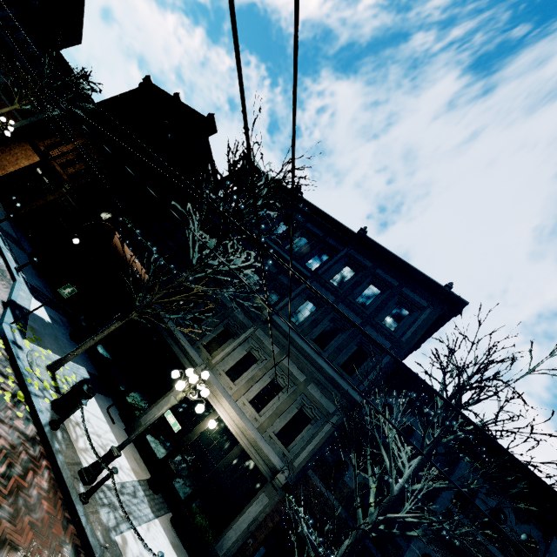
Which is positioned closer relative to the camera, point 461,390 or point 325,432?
point 461,390

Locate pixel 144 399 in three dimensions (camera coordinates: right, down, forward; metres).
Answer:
(-5.68, 5.09, 11.77)

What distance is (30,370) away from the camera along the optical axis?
7.93 meters

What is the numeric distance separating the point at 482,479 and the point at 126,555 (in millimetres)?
11335

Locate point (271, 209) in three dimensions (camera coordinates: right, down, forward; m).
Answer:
(-0.47, -4.40, 17.70)

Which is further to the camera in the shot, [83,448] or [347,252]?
[347,252]

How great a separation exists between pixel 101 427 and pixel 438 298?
1472 centimetres

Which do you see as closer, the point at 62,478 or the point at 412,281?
the point at 62,478

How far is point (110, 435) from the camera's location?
9.48 metres

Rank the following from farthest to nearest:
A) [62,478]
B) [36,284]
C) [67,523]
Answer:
1. [36,284]
2. [62,478]
3. [67,523]

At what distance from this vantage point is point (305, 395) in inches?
444

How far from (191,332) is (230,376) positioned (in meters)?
2.97

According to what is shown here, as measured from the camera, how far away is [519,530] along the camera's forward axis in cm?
919

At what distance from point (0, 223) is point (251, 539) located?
1820cm

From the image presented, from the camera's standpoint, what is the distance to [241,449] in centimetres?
1035

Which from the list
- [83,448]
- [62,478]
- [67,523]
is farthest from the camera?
[83,448]

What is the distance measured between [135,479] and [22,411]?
416 centimetres

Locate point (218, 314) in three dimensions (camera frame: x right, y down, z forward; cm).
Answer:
(-301, 180, 1384)

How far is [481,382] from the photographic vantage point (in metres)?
6.58

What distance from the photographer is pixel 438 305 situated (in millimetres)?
13297

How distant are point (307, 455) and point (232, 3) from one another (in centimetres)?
1177

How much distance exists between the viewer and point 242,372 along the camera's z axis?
12.0m

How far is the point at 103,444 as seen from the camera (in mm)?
8656
